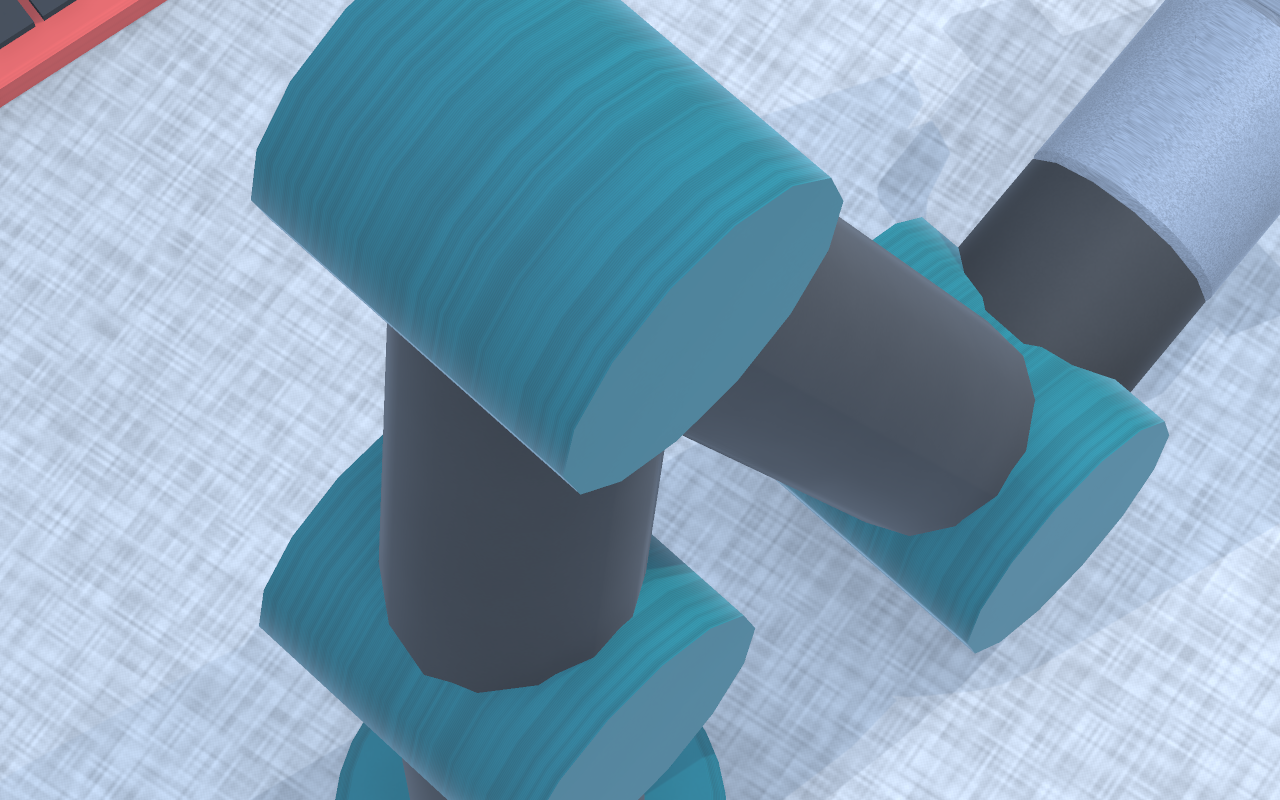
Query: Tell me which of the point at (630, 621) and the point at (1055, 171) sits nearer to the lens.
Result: The point at (630, 621)
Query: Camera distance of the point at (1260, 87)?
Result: 4.0 ft
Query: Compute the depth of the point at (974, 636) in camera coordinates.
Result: 4.0 ft
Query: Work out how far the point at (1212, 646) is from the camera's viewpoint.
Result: 4.2 ft
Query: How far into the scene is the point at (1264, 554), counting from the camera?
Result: 4.2 ft
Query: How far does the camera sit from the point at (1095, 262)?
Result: 4.0 ft
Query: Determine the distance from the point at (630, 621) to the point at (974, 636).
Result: 0.6 ft
